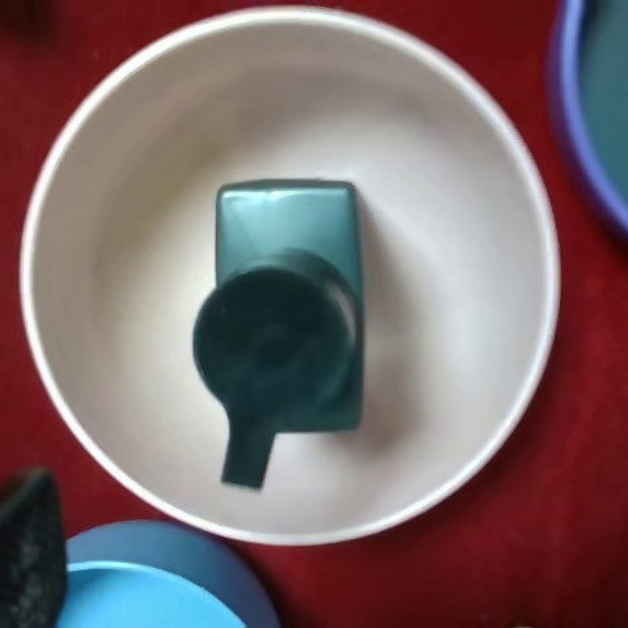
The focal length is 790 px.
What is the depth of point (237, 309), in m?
0.153
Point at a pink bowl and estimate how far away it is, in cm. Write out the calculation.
Location: (493, 195)
Opposite edges: (41, 175), (540, 375)
Span in pixels = sqrt((540 - 41)^2 + (375 - 175)^2) = 538 px
True span ≈ 15.0 cm
Distance = focal length * true span / span in pixels = 790 * 15.0 / 538 = 22.0 cm
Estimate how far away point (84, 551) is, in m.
0.263
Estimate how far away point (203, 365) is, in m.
0.156
